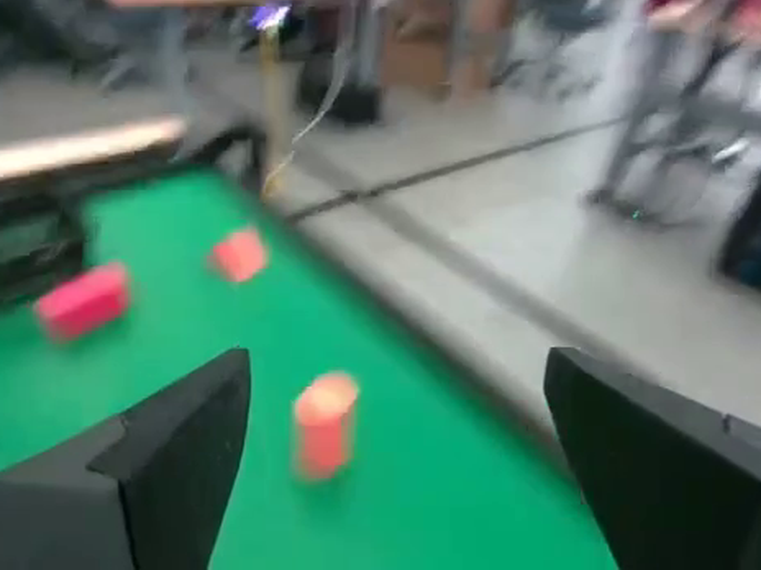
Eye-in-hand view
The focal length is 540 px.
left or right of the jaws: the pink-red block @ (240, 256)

left

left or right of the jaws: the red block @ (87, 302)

left

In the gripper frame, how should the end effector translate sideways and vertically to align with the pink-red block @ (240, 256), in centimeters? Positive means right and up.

-11.5, -10.3

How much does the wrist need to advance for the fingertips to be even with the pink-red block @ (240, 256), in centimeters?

38.7

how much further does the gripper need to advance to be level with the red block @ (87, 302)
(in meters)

0.296

